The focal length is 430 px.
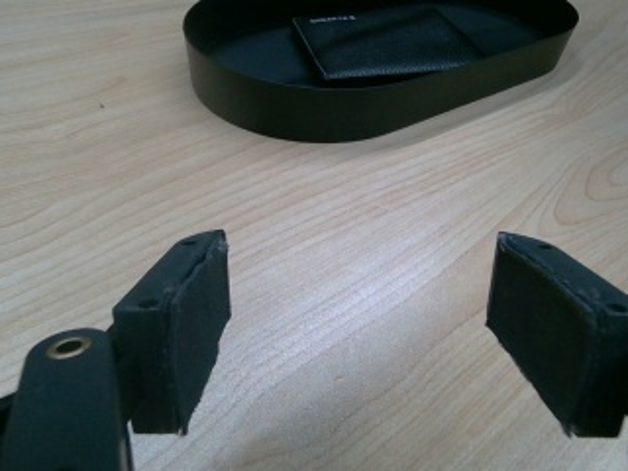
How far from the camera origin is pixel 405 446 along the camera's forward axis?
0.400 ft

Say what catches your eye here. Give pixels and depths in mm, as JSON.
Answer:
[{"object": "black oval tray", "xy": [336, 104], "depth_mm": 208}, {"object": "flat black wallet", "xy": [389, 40], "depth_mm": 274}]

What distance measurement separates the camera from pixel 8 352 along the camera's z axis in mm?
133

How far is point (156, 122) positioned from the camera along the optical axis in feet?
0.739

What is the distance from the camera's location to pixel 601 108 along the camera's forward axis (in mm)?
275

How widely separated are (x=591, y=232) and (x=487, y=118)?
97 millimetres

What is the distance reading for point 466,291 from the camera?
0.534 ft

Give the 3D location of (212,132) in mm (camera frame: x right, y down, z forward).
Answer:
(-53, -54, 223)

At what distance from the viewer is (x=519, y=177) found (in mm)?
216

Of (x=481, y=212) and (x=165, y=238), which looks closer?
(x=165, y=238)

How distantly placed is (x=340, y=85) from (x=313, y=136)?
0.046 m

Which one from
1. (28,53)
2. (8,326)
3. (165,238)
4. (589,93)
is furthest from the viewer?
(589,93)

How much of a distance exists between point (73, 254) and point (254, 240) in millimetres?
68

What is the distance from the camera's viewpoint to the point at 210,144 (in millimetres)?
216

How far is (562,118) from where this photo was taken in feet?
0.863

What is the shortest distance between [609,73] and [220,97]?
11.50 inches

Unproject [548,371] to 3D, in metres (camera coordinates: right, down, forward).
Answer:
(0.043, 0.025, 0.078)

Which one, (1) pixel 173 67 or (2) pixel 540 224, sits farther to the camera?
(1) pixel 173 67
